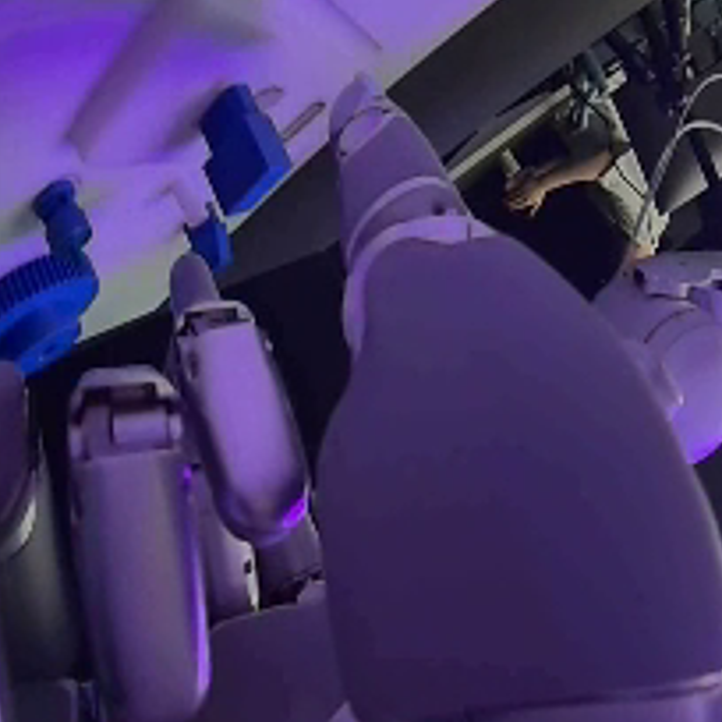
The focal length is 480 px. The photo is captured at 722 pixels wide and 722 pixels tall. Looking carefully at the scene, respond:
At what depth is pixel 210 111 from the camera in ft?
0.449

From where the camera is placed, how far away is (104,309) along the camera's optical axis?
0.839 ft

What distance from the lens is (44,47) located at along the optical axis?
0.075 metres

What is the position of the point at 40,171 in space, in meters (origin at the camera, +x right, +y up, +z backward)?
(-0.088, 0.041, -0.109)

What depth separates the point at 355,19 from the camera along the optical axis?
0.149 meters

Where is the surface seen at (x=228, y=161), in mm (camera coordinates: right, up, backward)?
(-38, 45, -128)

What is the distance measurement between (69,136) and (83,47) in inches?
1.13

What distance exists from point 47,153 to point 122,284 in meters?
0.145

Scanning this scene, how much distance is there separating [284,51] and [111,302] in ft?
0.576

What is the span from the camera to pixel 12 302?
14.0cm

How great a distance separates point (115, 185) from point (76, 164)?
29mm

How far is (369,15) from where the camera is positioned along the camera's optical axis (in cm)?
15.3

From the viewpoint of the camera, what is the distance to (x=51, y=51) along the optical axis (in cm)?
7.8

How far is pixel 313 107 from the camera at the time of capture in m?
0.193

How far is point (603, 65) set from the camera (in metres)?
1.106

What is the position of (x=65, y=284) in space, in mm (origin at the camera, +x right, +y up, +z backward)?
(-110, 22, -156)

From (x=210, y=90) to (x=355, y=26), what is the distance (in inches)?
2.32
